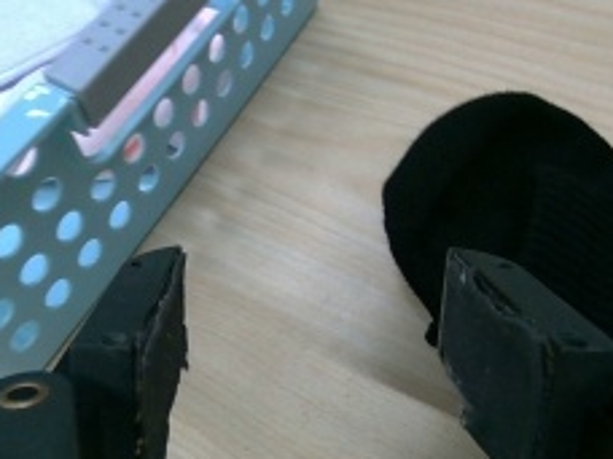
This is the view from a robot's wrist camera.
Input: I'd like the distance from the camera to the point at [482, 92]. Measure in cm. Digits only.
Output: 22.1
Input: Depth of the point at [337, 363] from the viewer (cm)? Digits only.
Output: 17.1
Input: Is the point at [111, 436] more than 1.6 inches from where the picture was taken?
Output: yes
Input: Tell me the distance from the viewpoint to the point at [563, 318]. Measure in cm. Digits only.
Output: 7.9
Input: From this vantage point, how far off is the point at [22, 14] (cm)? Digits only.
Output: 22.7
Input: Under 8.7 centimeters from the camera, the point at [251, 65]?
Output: no
